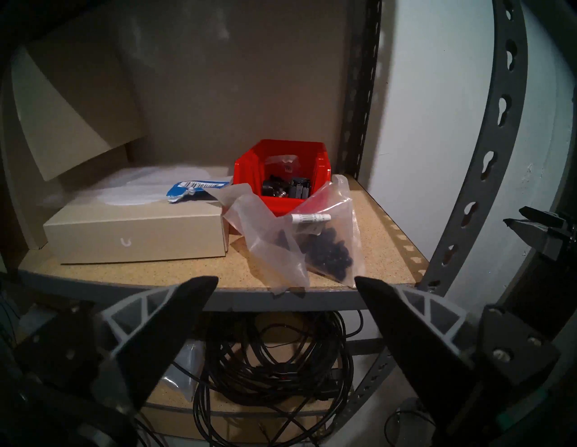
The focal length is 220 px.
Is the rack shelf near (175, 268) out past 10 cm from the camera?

yep

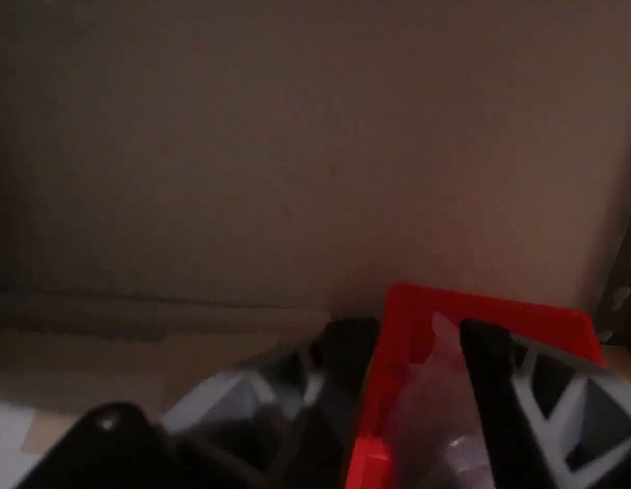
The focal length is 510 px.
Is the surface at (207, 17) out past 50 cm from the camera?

nope

